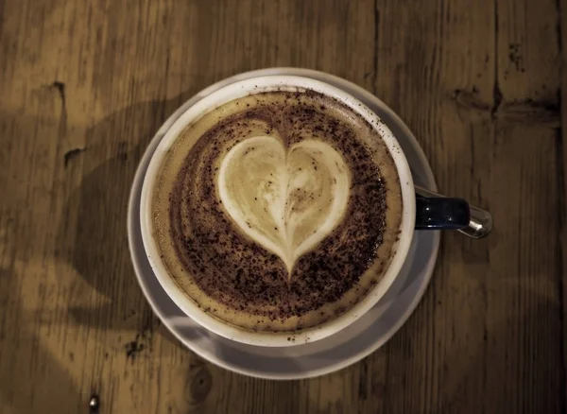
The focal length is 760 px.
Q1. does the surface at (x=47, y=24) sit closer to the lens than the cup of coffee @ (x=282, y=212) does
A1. No

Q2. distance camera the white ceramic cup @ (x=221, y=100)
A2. 33.6 centimetres

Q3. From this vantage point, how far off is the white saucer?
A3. 33.0 centimetres

